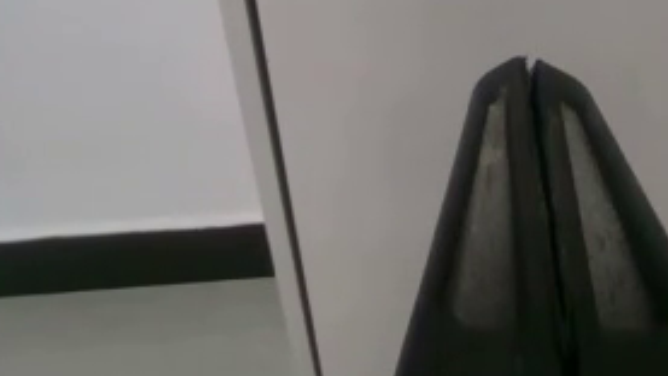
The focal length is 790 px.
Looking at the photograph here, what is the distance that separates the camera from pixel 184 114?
0.627 metres

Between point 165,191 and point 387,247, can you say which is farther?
point 165,191

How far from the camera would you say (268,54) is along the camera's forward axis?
26.0 centimetres

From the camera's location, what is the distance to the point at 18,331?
739 mm

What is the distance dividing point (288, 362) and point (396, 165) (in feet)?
1.383

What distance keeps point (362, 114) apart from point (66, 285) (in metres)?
0.538

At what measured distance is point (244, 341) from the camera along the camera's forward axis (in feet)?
2.315

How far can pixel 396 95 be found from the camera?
10.86 inches

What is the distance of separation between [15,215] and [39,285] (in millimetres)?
78

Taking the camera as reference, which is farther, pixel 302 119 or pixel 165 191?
pixel 165 191

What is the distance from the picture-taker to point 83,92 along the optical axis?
0.614 meters

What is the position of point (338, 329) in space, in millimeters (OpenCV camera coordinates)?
(4, 64, 370)

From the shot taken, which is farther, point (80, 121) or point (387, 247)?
point (80, 121)

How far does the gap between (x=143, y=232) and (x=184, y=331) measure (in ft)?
0.302

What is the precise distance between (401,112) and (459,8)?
46mm

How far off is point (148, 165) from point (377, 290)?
35.8cm

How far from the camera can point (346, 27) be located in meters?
0.255

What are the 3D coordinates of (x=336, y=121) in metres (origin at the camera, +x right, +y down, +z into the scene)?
(0.002, -0.024, 0.283)

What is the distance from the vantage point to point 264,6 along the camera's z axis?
9.73 inches

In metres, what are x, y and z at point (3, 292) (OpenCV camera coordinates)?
(-0.284, 0.089, 0.754)

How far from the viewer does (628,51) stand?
0.266 meters
